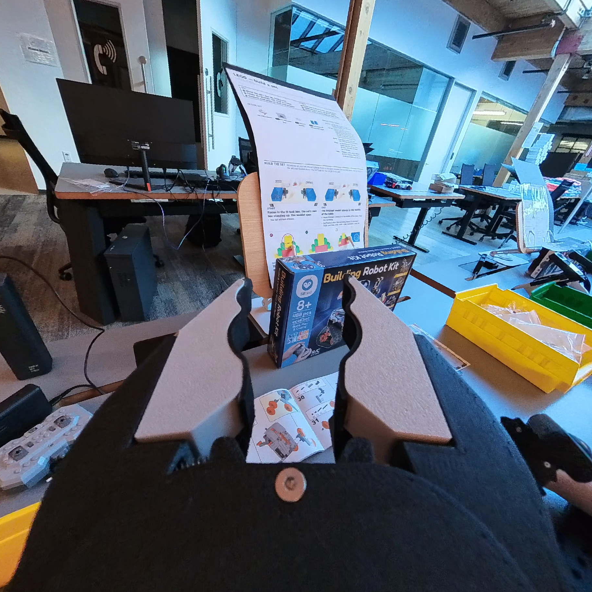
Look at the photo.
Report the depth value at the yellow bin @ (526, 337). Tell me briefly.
It's roughly 22.8 in from the lens.

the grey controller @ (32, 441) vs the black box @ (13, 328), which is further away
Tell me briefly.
My answer is the black box.

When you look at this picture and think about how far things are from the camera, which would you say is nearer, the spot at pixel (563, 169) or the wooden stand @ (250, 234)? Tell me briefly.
The wooden stand @ (250, 234) is closest.

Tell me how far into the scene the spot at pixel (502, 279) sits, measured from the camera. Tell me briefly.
Depth: 44.7 in.

